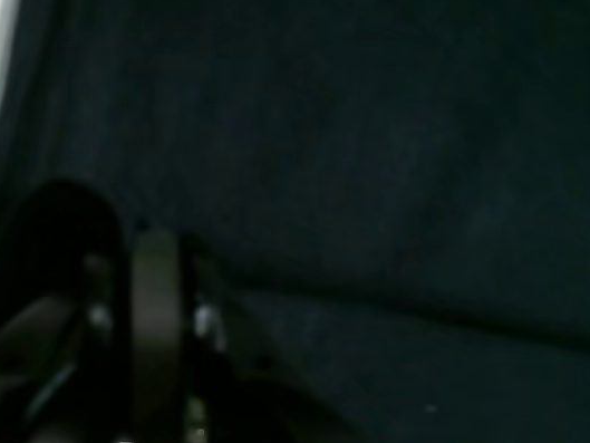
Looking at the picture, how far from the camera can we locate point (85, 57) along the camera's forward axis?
18.7cm

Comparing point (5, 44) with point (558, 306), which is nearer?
point (5, 44)

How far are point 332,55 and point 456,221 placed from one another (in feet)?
0.244

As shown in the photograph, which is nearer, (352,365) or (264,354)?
(264,354)

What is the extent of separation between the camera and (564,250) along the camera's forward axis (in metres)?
0.257

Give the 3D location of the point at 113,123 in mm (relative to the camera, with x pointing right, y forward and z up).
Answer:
(-58, 190, 32)

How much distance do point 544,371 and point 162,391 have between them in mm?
192

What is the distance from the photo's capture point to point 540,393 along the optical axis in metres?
0.245

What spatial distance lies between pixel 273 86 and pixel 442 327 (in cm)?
10.5

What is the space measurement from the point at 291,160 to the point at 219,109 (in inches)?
1.18

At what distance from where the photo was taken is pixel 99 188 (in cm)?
18.3

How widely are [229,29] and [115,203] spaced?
0.238ft

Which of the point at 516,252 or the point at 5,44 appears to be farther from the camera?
the point at 516,252

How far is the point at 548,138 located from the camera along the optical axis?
263mm

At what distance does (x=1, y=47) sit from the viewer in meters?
0.172

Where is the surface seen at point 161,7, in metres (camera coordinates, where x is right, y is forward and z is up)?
(-0.045, 0.204, 0.072)

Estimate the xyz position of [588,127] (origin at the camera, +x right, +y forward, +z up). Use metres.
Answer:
(0.108, 0.271, 0.035)

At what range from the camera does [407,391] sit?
0.740ft

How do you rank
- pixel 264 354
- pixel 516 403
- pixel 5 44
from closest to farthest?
pixel 264 354
pixel 5 44
pixel 516 403

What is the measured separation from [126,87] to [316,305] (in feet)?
0.320

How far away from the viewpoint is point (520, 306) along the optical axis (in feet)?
0.810

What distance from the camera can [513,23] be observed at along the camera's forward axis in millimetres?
264

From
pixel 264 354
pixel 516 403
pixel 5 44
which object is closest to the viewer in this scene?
pixel 264 354
